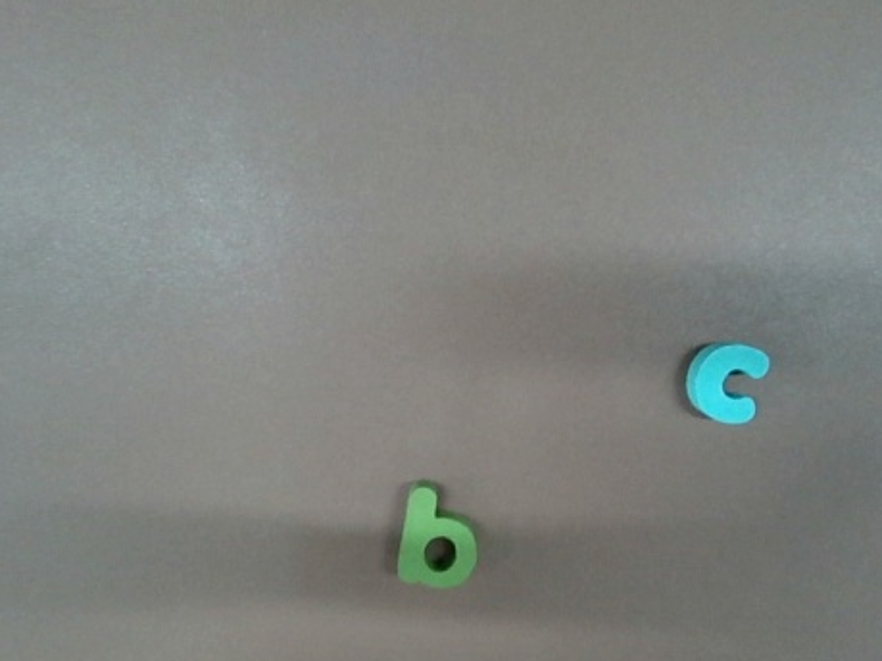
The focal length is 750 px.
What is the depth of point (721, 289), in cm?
23.3
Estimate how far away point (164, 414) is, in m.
0.234
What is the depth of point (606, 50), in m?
0.216
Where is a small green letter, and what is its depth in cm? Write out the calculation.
Position in the image: (437, 554)
Endpoints: (404, 530), (476, 543)
Span in the image = sqrt((476 - 404)^2 + (543 - 530)^2) = 73 px
Actual span ≈ 2.3 cm
Depth = focal length * actual span / span in the image = 750 * 2.3 / 73 = 23.6 cm
